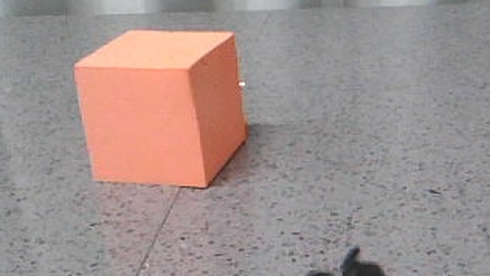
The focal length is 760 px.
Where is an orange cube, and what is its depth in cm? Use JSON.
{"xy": [160, 95], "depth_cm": 36.2}
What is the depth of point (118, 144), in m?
0.377
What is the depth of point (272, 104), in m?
0.478
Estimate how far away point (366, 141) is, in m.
0.416
